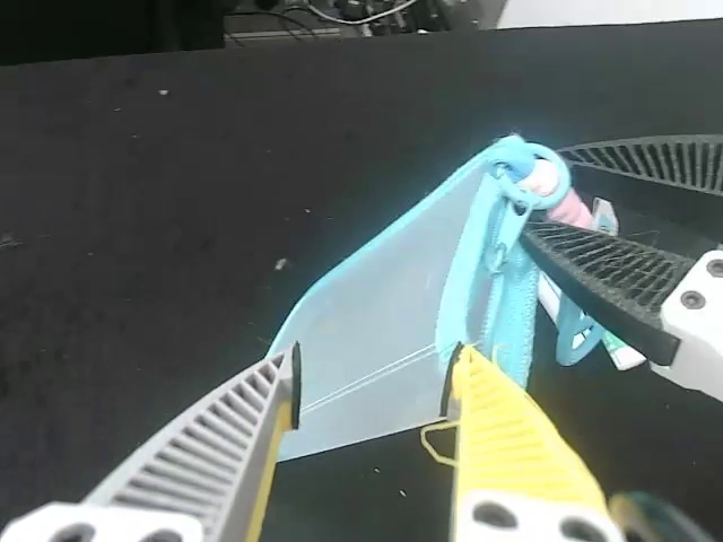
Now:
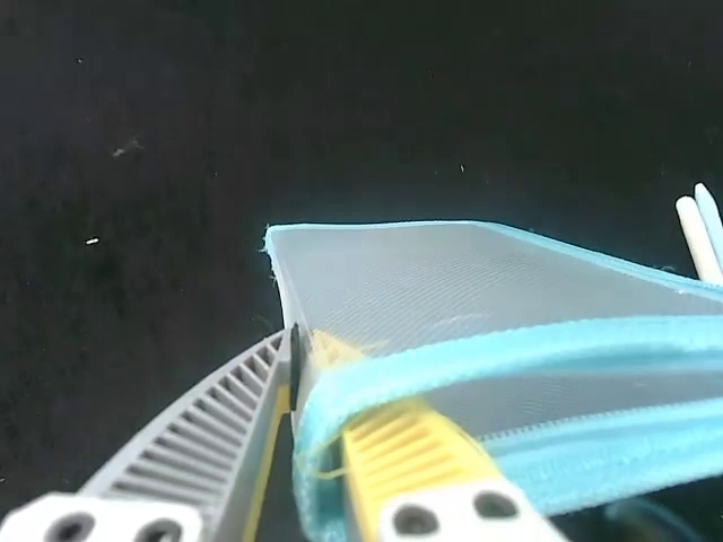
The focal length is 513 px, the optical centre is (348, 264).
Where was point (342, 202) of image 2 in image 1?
[208, 258]
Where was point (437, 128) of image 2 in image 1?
[280, 188]
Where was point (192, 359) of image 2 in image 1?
[81, 421]
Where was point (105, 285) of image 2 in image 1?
out of view
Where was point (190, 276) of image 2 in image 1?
[72, 346]
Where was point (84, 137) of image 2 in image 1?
out of view
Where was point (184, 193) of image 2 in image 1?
[59, 276]
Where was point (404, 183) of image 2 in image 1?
[260, 234]
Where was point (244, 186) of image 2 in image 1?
[116, 261]
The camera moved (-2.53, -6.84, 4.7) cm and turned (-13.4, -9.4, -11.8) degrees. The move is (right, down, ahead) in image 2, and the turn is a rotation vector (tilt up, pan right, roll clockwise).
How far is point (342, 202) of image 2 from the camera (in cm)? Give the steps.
Same point in image 1: (208, 258)
Lens distortion: small
Corrected for the turn = (208, 258) rotated by (13.4, 9.4, 11.8) degrees = (308, 118)
Shift in y = 118 - 202 = -84 px
Pixels from centre = 118 - 264 = -146 px
Depth = (focal length × move down - pixels from centre × move ahead) / shift = (513 × (-6.84) - (-146) × 4.7) / (-84) = (-3508.92 - (-686.2)) / (-84) = -2822.72 / (-84) = 33.6 cm
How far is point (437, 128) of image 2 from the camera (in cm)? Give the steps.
Same point in image 1: (280, 188)
Lens distortion: small
Corrected for the turn = (280, 188) rotated by (13.4, 9.4, 11.8) degrees = (394, 55)
Shift in y = 55 - 128 = -73 px
Pixels from centre = 55 - 264 = -209 px
Depth = (focal length × move down - pixels from centre × move ahead) / shift = (513 × (-6.84) - (-209) × 4.7) / (-73) = (-3508.92 - (-982.3)) / (-73) = -2526.62 / (-73) = 34.6 cm
